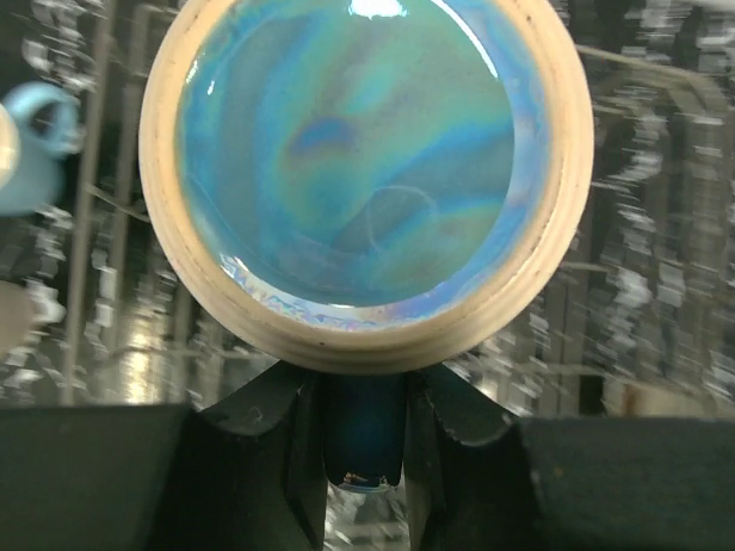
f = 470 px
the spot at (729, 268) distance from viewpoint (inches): 22.0
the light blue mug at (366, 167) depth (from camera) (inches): 3.6
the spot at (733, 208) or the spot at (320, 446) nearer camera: spot at (320, 446)
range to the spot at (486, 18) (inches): 3.3
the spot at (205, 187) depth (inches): 3.6
